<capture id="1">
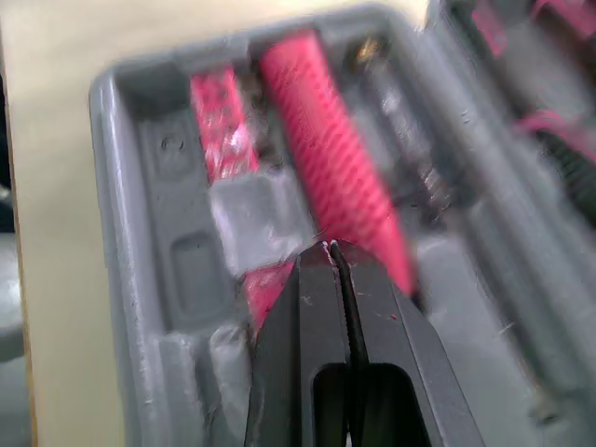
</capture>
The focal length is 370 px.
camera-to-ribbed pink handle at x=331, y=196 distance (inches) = 4
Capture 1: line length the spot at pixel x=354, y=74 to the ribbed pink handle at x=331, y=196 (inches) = 2
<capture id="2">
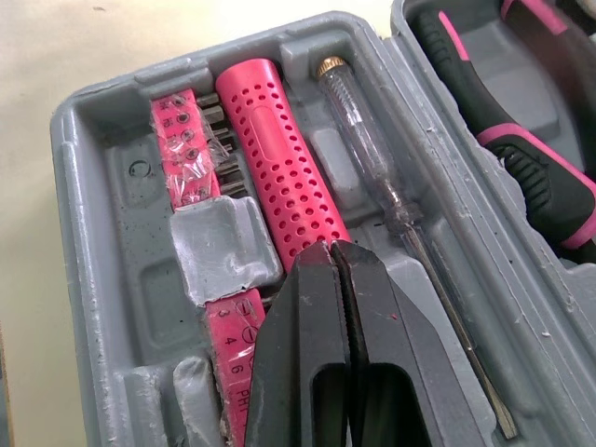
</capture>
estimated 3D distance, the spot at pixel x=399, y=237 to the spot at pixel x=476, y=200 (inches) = 1
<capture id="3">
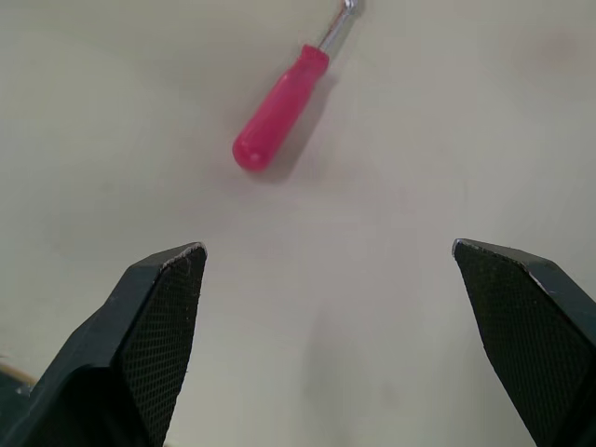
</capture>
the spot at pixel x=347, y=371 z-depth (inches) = 7
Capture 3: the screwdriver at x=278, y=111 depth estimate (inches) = 8
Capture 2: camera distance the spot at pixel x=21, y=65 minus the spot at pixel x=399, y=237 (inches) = 2
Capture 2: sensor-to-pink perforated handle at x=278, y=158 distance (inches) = 4
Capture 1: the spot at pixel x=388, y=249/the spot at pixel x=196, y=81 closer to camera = spot at pixel x=388, y=249
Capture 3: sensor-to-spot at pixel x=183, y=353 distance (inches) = 3
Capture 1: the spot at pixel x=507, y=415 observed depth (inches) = 3
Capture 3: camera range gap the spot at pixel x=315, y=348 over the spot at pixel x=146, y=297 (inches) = 4
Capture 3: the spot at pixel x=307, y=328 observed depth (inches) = 7
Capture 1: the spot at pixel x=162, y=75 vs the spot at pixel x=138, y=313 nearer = spot at pixel x=138, y=313
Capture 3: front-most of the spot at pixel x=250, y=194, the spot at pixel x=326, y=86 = spot at pixel x=250, y=194
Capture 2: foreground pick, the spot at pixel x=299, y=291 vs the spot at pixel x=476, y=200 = spot at pixel x=299, y=291
